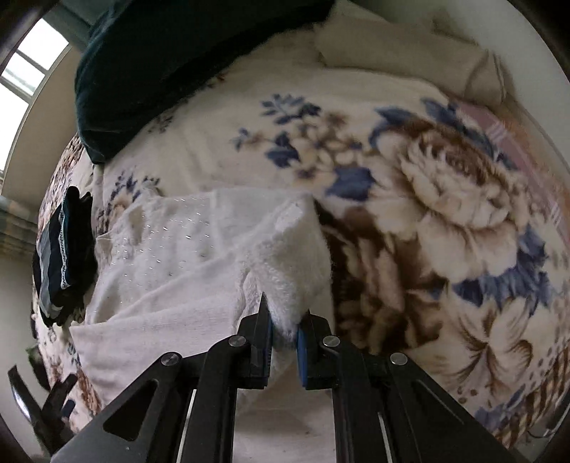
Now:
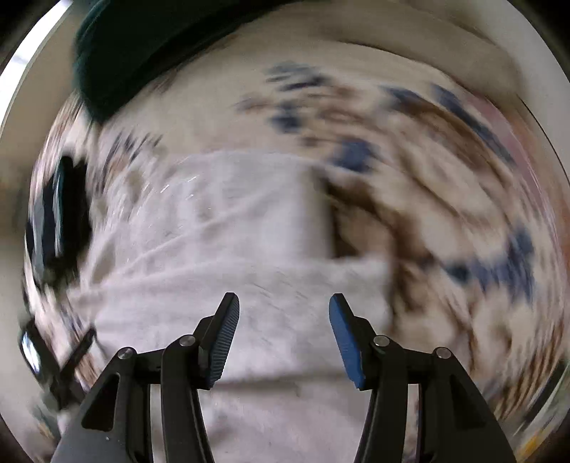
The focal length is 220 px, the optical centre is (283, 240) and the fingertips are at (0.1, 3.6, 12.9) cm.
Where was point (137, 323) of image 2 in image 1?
[139, 362]
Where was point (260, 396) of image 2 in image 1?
[270, 436]
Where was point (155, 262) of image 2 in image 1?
[158, 302]
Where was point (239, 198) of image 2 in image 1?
[240, 235]
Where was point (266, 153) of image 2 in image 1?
[263, 188]
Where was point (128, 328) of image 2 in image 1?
[130, 367]
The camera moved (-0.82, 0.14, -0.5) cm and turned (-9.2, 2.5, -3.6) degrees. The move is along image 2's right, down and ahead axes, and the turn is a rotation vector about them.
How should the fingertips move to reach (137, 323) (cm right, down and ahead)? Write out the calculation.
In image 1: (139, 362)
Lens distortion: too large to triangulate
Depth by eye ≈ 23.0 cm
Right of the camera ≈ -19.5 cm
Down from the camera ≈ 11.2 cm
Offset = (right, down, depth) − fingertips = (-19.5, 11.2, 23.0) − (0.1, 3.6, 12.9) = (-19.6, 7.6, 10.1) cm
Between the fingers? no
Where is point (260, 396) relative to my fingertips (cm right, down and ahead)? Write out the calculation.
In image 1: (270, 436)
Lens distortion: too large to triangulate
Depth by eye ≈ 18.8 cm
Right of the camera ≈ -2.5 cm
Down from the camera ≈ 16.4 cm
Offset = (right, down, depth) − fingertips = (-2.5, 16.4, 18.8) − (0.1, 3.6, 12.9) = (-2.6, 12.8, 5.9) cm
Between the fingers? no
